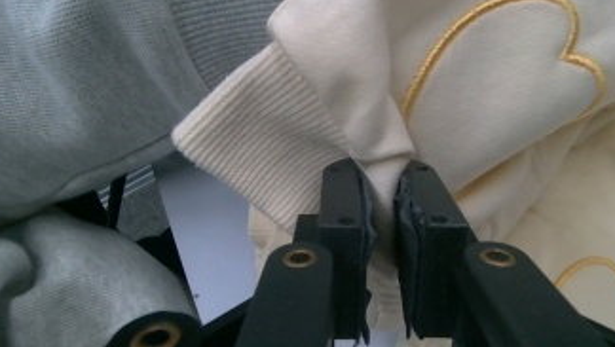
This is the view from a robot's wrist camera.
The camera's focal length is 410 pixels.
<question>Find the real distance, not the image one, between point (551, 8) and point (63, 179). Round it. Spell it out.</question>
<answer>Twenty-three centimetres</answer>
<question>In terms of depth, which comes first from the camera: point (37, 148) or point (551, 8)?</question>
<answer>Point (551, 8)</answer>
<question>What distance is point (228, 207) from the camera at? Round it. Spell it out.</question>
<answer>Twenty-four centimetres</answer>
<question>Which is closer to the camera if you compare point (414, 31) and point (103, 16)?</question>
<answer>Point (414, 31)</answer>
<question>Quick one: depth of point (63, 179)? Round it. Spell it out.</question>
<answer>Twenty-two centimetres</answer>
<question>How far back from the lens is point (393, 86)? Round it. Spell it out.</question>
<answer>Eleven centimetres</answer>
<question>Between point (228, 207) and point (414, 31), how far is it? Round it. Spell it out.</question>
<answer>Seventeen centimetres</answer>
